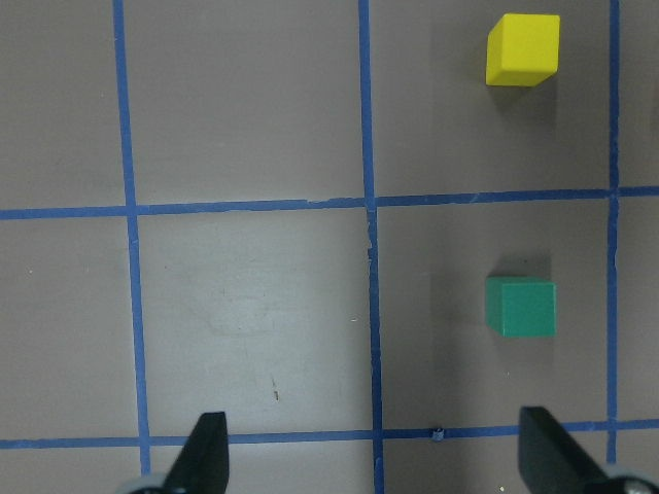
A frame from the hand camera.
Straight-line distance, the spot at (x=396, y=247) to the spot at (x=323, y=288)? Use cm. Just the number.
8.4

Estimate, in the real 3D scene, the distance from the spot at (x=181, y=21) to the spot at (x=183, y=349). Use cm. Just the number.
32.5

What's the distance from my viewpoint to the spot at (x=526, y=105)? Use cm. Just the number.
46.7

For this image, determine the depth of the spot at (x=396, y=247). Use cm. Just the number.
47.7

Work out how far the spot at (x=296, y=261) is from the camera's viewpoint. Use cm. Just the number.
47.9

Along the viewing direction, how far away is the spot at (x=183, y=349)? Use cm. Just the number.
48.6

